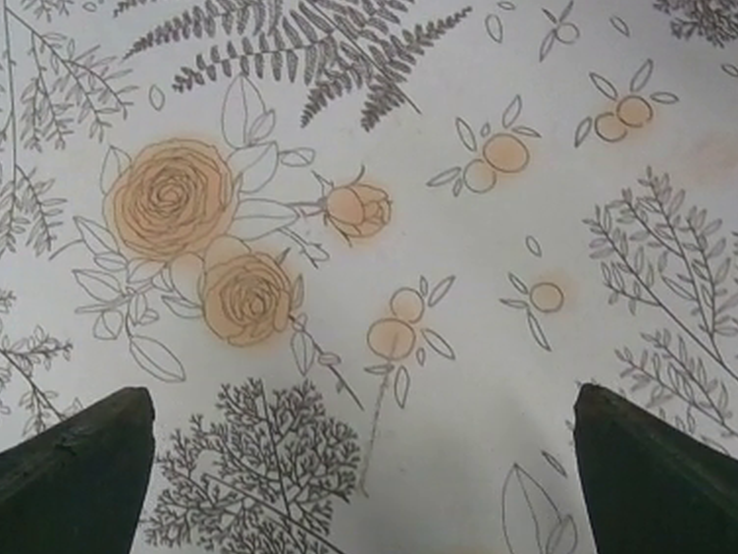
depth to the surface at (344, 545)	0.190 m
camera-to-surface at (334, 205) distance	0.220 m
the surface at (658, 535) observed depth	0.104 m
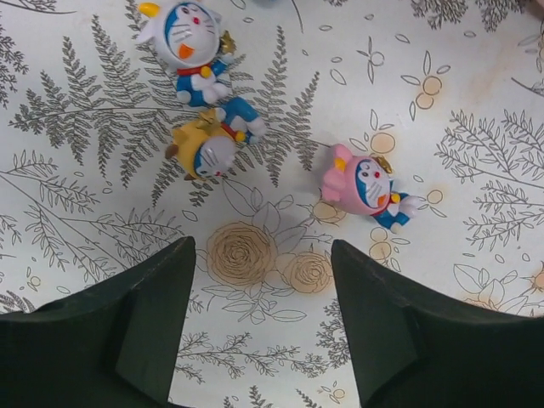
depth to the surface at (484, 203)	0.183 m
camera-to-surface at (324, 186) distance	0.155 m
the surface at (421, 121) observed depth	0.171 m
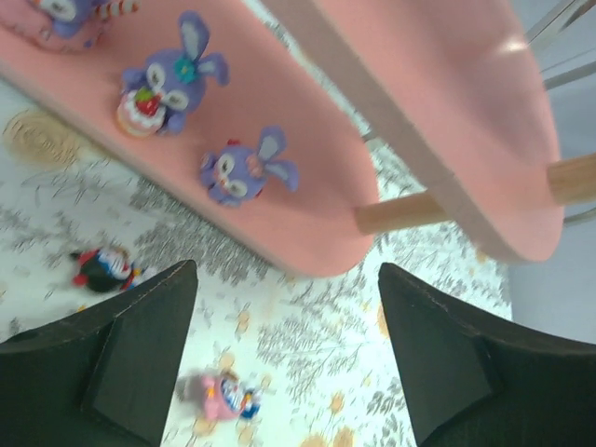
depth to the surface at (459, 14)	0.180 m
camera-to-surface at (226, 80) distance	0.193 m
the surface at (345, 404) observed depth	0.355 m
